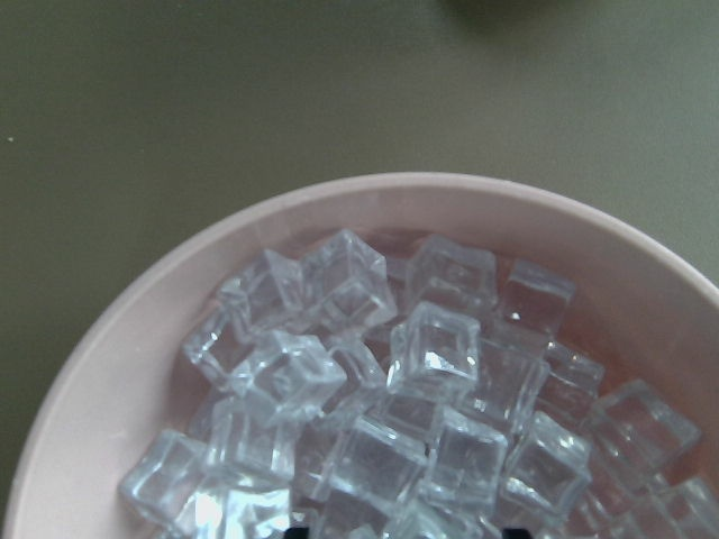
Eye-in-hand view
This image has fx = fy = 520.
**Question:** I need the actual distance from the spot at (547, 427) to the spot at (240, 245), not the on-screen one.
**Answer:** 11.2 cm.

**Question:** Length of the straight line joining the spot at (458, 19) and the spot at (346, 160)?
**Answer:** 7.6 cm.

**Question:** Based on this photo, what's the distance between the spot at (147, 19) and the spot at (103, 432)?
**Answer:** 17.4 cm.

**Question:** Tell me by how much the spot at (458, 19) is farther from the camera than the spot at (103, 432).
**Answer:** 7.5 cm.

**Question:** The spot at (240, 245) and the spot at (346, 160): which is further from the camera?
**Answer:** The spot at (346, 160).

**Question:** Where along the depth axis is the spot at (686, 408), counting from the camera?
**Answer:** 15.5 cm.

